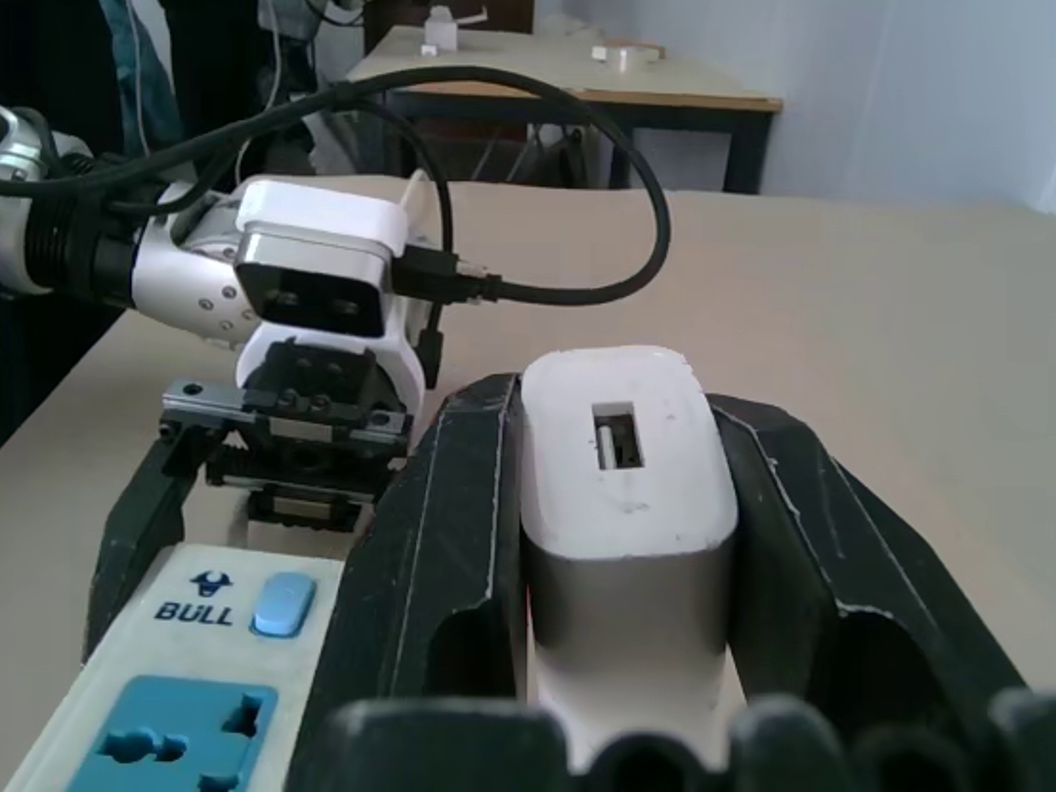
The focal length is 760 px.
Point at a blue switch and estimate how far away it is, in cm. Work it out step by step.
Position in the image: (285, 600)
Edges: (273, 636), (294, 572)
Size in the image = sqrt((294 - 273)^2 + (636 - 572)^2) = 67 px
True size: about 1.8 cm
Distance = focal length * true size / size in the image = 760 * 1.8 / 67 = 20.4 cm
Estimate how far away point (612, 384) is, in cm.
8.9
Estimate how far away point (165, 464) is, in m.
0.232
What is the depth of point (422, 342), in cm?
29.2
